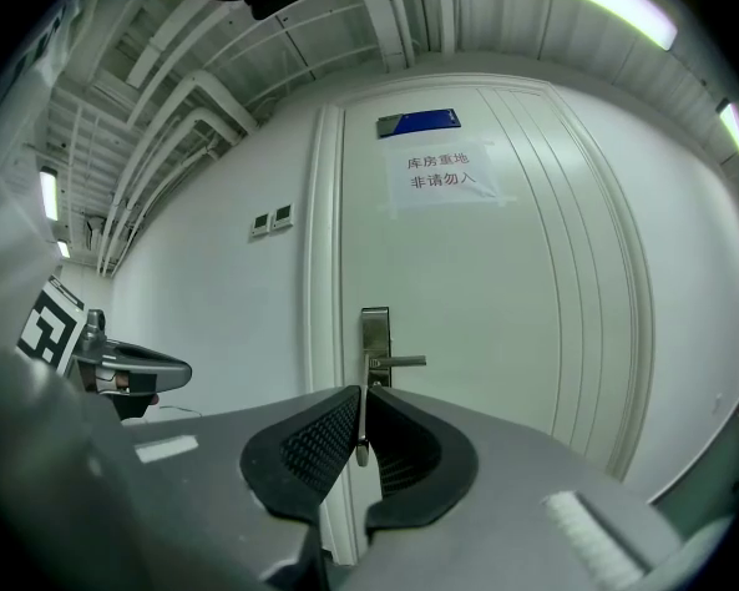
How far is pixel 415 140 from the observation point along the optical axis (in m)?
0.485

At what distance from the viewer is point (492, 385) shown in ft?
1.147

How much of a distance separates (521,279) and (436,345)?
0.822 ft

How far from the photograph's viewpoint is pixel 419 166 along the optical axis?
0.470 m

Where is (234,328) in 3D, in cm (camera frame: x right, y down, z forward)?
(-50.2, 12.1, 60.6)

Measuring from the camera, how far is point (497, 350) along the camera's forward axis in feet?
1.176

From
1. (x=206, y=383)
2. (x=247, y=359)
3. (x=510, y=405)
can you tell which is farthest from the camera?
(x=206, y=383)

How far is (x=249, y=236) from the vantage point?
25.25 inches

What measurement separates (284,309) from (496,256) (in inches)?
23.26

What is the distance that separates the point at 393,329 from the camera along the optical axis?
0.435 metres

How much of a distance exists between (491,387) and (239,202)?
3.669 ft

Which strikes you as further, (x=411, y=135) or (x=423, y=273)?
(x=411, y=135)

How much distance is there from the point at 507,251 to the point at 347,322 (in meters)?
0.430

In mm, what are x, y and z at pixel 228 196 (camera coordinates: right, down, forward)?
(-702, -501, 749)

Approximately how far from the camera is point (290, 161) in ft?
2.090

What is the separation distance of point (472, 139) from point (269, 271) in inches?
30.34

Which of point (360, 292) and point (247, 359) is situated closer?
point (360, 292)

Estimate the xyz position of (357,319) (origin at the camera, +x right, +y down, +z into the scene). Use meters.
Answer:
(-0.031, 0.061, 0.466)

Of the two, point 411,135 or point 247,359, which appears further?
point 247,359

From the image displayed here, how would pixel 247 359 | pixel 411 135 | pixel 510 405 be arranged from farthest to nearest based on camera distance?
pixel 247 359 > pixel 411 135 > pixel 510 405

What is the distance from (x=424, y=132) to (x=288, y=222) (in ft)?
1.740

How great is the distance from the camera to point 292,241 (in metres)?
0.568

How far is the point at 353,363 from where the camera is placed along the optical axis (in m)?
0.453
